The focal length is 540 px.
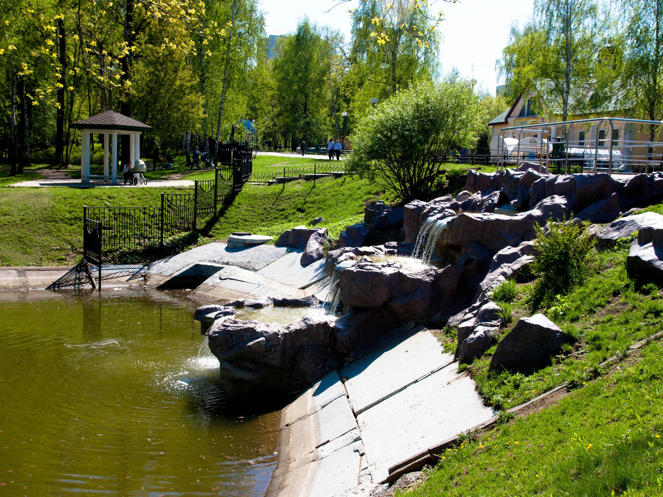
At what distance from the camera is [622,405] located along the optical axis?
5094 mm

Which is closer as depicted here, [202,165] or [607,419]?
[607,419]

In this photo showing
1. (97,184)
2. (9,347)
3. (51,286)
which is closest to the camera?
(9,347)

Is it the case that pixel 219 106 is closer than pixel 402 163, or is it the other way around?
pixel 402 163

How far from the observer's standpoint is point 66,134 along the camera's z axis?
37251 mm

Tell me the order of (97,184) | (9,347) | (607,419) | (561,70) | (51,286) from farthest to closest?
(561,70) → (97,184) → (51,286) → (9,347) → (607,419)

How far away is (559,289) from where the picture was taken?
8.08m

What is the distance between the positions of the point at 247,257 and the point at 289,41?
4413cm

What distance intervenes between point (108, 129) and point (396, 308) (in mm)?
20310

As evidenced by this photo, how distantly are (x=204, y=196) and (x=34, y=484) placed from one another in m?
17.0

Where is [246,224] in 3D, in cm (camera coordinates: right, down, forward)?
(-355, -99, 2270)

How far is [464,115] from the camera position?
19297mm

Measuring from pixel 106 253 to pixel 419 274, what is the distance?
13.3m

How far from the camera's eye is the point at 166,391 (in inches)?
368

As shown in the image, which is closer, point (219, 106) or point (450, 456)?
point (450, 456)

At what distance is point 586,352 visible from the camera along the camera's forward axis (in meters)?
6.46

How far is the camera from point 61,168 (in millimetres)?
33032

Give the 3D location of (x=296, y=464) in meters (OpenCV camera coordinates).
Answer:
(-0.46, 2.83, 7.07)

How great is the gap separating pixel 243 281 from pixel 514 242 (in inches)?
349

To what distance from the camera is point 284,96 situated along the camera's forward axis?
5838 cm

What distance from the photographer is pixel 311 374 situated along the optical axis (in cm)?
955

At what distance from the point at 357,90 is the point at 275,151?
16117mm

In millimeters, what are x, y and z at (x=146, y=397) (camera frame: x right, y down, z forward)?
(-3104, 2493, 9070)
